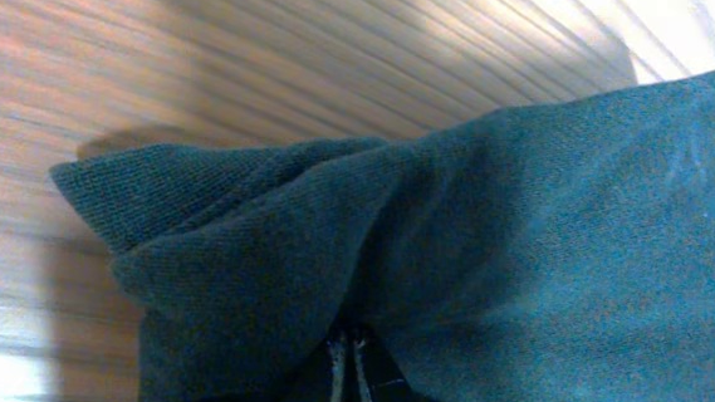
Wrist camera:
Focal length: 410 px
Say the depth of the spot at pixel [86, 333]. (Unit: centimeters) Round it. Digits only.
8
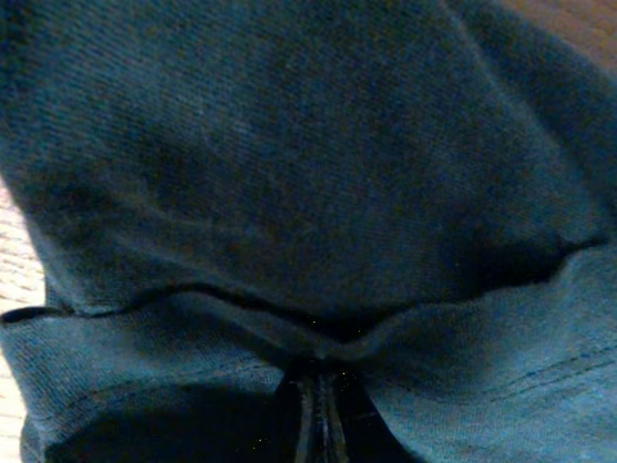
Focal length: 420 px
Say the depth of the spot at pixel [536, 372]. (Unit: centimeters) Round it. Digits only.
9
